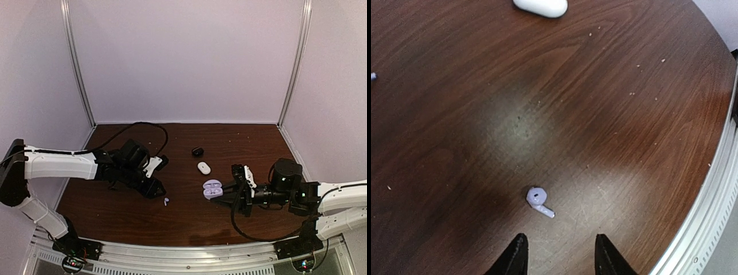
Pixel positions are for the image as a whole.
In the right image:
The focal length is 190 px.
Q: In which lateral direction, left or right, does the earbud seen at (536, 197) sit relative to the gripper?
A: left
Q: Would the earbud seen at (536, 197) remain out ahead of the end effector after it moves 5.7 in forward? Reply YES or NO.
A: NO
